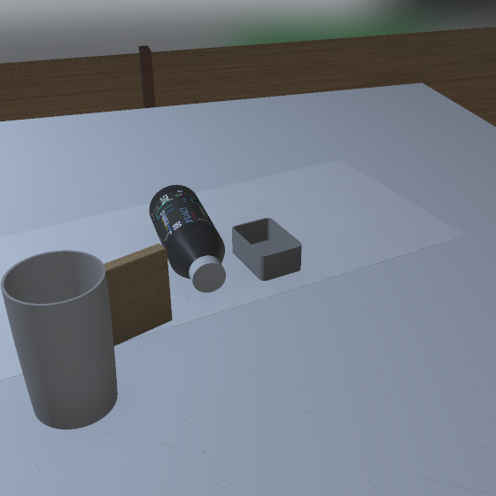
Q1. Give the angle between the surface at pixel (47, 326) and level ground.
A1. 89 deg

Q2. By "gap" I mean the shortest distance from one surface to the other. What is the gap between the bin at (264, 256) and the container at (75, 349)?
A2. 17.7cm

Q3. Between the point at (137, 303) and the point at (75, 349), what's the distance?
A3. 11.3cm

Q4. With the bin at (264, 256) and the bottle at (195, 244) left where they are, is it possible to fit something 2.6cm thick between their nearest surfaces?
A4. nope

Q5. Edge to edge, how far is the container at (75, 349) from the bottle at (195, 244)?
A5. 10.8cm

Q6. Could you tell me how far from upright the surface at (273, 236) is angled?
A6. 0 deg

